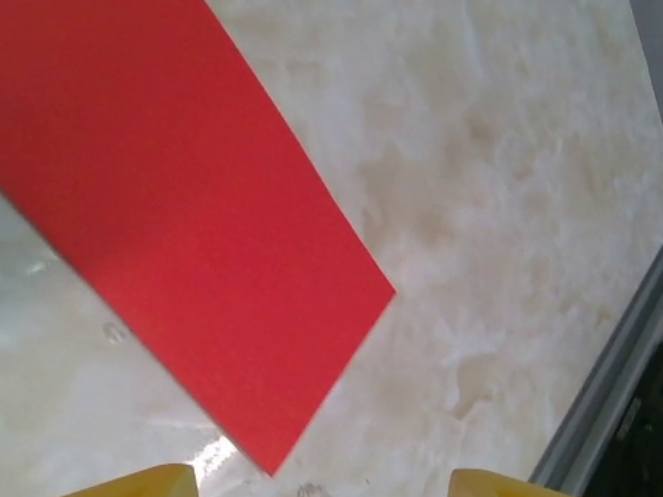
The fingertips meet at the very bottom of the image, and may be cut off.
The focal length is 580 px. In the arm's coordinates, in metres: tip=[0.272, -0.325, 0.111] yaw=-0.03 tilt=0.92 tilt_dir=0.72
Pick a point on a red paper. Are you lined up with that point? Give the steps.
Red paper: pixel (63, 51)
Where the gripper would land if lowered vertically: (91, 431)
Gap right in the image ≈ -0.015 m
Gap up in the image ≈ 0.108 m
Image right, in the arm's axes = (cos(yaw), sin(yaw)) = (cos(-0.03), sin(-0.03)) = (1.000, -0.030)
Image up, in the arm's axes = (-sin(yaw), cos(yaw)) = (0.030, 1.000)
Move = gap right × image right + gap up × image up = -0.015 × (1.000, -0.030) + 0.108 × (0.030, 1.000) = (-0.012, 0.108) m
Target = tip + move = (0.272, -0.325) + (-0.012, 0.108) = (0.260, -0.217) m
Distance to move = √((-0.012)² + 0.108²) = 0.109 m
Lined up (within 0.02 m)? 0.109 ≥ 0.02, so no
